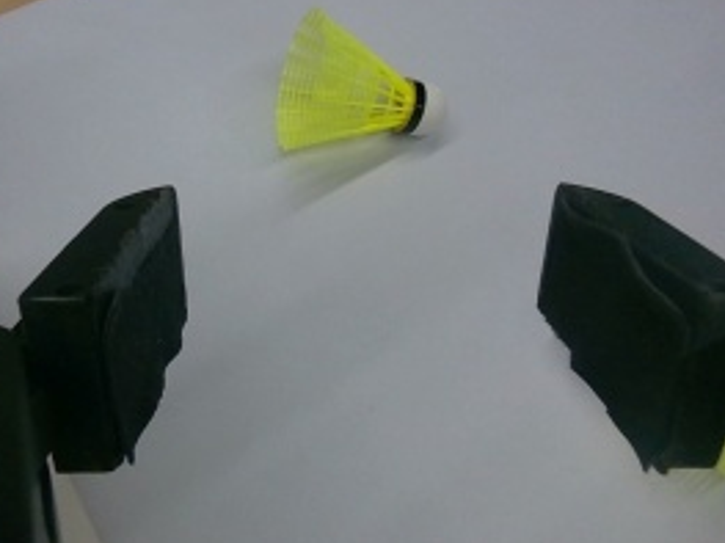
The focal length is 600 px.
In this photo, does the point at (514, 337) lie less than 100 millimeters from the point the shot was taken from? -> No.
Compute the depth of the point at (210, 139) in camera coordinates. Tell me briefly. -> From where the picture was taken, the point at (210, 139) is about 289 millimeters away.
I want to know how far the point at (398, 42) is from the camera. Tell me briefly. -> The distance between the lens and the point at (398, 42) is 333 millimeters.
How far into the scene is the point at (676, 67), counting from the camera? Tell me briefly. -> The camera is separated from the point at (676, 67) by 358 millimeters.
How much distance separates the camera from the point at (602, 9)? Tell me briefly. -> Looking through the camera, the point at (602, 9) is about 369 millimeters away.
